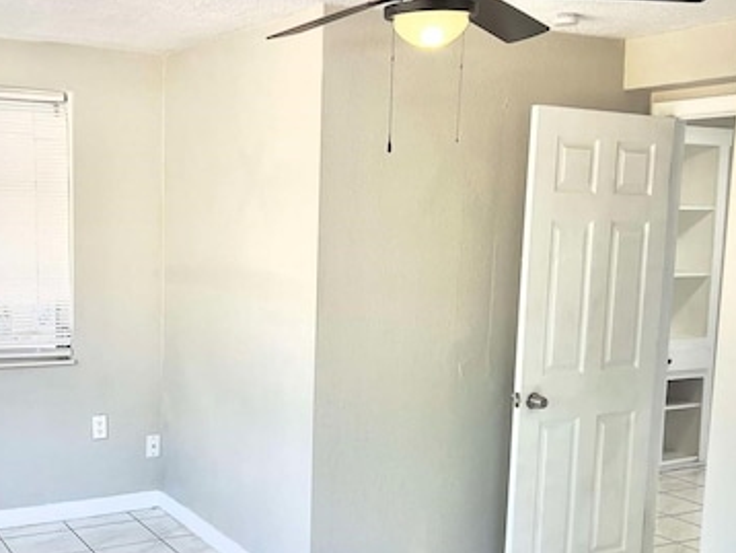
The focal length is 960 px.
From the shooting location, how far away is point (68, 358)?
445 centimetres

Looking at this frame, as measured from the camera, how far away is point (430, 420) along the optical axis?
3727 millimetres

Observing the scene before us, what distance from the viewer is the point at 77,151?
4405 millimetres

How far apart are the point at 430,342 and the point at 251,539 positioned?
112 centimetres

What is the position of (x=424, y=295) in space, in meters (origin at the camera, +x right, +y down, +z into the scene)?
(0.21, 0.07, 3.66)

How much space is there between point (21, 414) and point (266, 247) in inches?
61.0

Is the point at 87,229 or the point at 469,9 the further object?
the point at 87,229

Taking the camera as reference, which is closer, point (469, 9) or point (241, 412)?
point (469, 9)

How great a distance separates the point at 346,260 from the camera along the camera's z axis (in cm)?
347

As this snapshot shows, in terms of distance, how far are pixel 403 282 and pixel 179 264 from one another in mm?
1363

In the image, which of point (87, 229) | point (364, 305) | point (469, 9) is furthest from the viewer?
point (87, 229)

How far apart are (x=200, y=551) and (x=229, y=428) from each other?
0.58 meters

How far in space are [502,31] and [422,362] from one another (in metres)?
1.56

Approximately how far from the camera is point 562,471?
380 cm

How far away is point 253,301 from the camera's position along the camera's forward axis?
3858 mm

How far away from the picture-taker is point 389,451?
3643 mm

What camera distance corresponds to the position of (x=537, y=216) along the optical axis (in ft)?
11.9

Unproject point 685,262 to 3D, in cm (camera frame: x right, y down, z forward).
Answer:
(194, -8, 602)

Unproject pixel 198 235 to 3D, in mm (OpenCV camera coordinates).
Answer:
(-773, -186, 4315)

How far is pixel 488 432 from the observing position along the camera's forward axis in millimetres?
3882

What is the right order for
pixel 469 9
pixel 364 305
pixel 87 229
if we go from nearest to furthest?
pixel 469 9 → pixel 364 305 → pixel 87 229

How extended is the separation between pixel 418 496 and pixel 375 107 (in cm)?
149

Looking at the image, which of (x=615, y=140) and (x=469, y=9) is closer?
(x=469, y=9)
